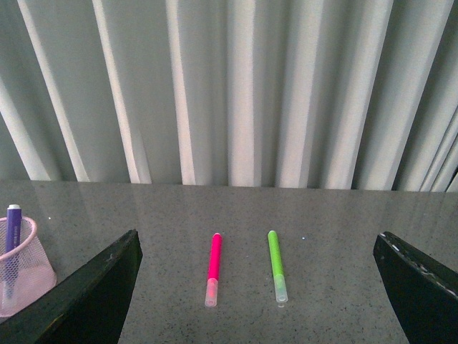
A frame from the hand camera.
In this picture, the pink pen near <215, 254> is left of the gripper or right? Left.
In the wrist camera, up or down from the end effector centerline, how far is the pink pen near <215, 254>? 26.5 cm down.
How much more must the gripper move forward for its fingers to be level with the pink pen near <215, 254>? 25.4 cm.
